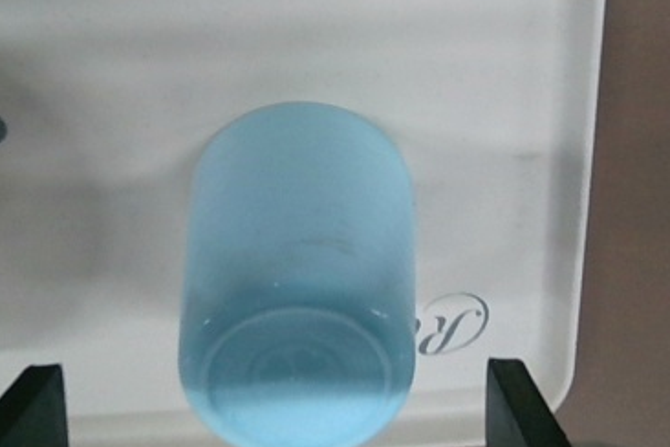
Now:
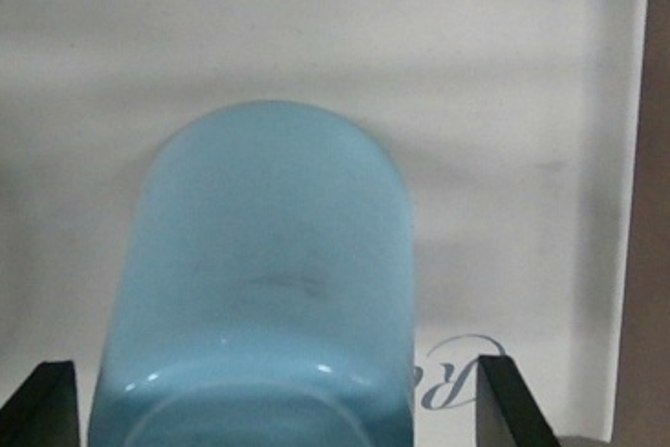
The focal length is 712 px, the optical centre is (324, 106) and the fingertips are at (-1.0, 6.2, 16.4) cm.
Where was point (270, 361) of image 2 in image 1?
[312, 299]
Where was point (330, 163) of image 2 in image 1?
[351, 153]
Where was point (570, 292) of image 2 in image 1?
[540, 257]
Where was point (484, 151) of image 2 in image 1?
[472, 140]
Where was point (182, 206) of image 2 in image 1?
[238, 185]
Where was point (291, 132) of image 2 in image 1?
[319, 128]
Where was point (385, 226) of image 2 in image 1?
[394, 202]
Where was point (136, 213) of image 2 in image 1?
[193, 190]
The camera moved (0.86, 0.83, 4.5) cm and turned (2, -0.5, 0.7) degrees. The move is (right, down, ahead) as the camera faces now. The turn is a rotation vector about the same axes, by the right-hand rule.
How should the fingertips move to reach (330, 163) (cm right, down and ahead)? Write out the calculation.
Match in image 1: (351, 153)
Lens distortion: small
Without the rotation = (351, 153) rotated by (-2, 0.5, -0.7) degrees = (358, 178)
Disparity in x = 358 - 330 = 28 px
Pixels from centre = 358 - 324 = 34 px
Depth = (focal length * move right - pixels from centre * move ahead) / disparity = (712 * 0.86 - 34 * 4.5) / 28 = (612.32 - 153) / 28 = 459.32 / 28 = 16.4 cm
Right of the camera = (x - centre x) * depth / focal length = (330 - 324) * 16.4 / 712 = 0.1 cm
Down from the camera = (y - centre y) * depth / focal length = (163 - 106) * 16.4 / 712 = 1.3 cm
From the fingertips = (right, down, depth) - fingertips = (0.1, 1.3, 16.4) - (-1.0, 6.2, 16.4) = (1.1, -4.9, 0.0) cm
If I closed now, would that point be between the fingertips? no
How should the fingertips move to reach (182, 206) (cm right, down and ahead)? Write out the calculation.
Match in image 1: (238, 185)
Lens distortion: small
Without the rotation = (238, 185) rotated by (-2, 0.5, -0.7) degrees = (245, 211)
Disparity in x = 245 - 182 = 63 px
Pixels from centre = 245 - 324 = -79 px
Depth = (focal length * move right - pixels from centre * move ahead) / disparity = (712 * 0.86 - (-79) * 4.5) / 63 = (612.32 - (-355.5)) / 63 = 967.82 / 63 = 15.4 cm
Right of the camera = (x - centre x) * depth / focal length = (182 - 324) * 15.4 / 712 = -3.1 cm
Down from the camera = (y - centre y) * depth / focal length = (206 - 106) * 15.4 / 712 = 2.2 cm
From the fingertips = (right, down, depth) - fingertips = (-3.1, 2.2, 15.4) - (-1.0, 6.2, 16.4) = (-2.1, -4.0, -1.0) cm
If I closed now, would that point be between the fingertips? no
